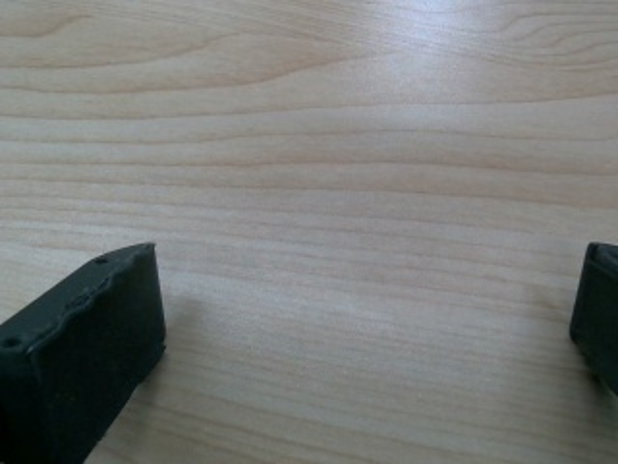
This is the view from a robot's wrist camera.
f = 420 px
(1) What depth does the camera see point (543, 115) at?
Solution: about 12.2 cm
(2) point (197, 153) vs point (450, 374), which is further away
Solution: point (197, 153)
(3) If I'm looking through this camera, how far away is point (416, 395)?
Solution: about 9.0 cm
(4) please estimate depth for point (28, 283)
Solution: about 10.6 cm
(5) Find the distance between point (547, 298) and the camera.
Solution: about 9.7 cm
